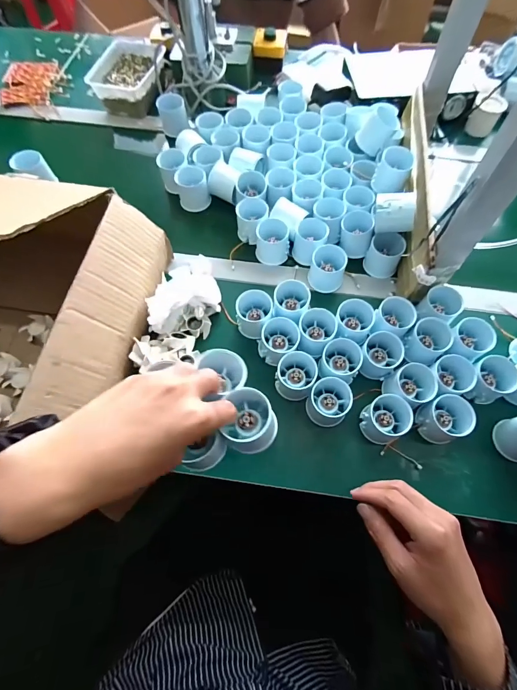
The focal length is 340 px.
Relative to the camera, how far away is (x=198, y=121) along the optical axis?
66.6 cm

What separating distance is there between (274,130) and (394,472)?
62.2 cm

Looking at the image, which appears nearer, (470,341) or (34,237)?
(470,341)

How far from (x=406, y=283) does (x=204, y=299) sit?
30.2 centimetres

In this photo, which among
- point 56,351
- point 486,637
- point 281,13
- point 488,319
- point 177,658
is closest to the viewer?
point 486,637

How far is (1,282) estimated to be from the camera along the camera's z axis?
0.540m

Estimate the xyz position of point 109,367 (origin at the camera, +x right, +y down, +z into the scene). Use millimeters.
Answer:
(-182, 29, 424)

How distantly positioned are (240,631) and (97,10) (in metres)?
2.972

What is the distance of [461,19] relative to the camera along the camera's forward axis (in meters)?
0.477

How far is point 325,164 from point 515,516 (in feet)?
1.957

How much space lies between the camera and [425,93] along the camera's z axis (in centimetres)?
57.9

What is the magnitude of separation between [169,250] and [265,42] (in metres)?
0.601

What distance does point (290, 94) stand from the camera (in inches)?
27.11

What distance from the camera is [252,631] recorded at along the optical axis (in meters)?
0.455

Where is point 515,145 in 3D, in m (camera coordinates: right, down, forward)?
(0.233, -0.179, 0.298)

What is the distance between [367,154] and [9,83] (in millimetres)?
809

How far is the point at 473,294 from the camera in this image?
1.865 ft

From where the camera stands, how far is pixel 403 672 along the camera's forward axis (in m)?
0.463

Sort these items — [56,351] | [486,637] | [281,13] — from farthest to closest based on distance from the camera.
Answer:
[281,13] > [56,351] > [486,637]

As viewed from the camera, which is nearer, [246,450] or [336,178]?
[246,450]

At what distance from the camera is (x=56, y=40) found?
92.3 centimetres

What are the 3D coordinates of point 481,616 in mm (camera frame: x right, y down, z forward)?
(206, 250, 292)
